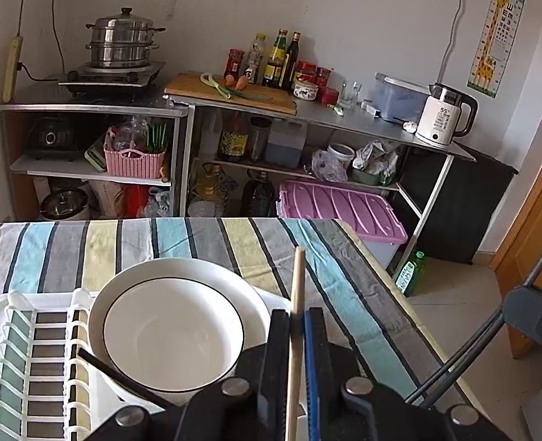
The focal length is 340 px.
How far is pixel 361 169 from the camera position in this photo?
1540mm

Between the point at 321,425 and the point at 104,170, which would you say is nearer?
the point at 321,425

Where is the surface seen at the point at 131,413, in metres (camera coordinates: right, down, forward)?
(-0.034, 0.045, 0.067)

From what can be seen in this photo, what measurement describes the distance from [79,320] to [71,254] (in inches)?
4.91

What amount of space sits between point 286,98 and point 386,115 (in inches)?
18.33

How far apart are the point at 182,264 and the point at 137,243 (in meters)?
0.16

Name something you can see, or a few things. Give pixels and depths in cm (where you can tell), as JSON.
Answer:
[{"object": "white bowl", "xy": [171, 337], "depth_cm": 27.2}, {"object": "black chopstick", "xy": [116, 375]}, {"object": "striped tablecloth", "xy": [200, 237], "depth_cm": 48.2}, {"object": "pale wooden chopstick", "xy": [296, 286], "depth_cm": 13.6}]

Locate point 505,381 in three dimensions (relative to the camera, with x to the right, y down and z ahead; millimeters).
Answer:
(1039, 720, 1134)

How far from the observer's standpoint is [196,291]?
30.2cm

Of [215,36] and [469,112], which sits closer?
[469,112]

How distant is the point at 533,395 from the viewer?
1.06 metres

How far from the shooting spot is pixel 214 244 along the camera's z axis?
477 mm

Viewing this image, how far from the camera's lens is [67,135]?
1108mm

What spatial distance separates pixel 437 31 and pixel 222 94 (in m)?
1.13

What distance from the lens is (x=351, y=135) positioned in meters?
1.59

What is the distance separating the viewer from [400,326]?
0.41 meters

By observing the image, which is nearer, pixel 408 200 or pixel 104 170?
pixel 104 170

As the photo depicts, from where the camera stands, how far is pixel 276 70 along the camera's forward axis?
4.466ft
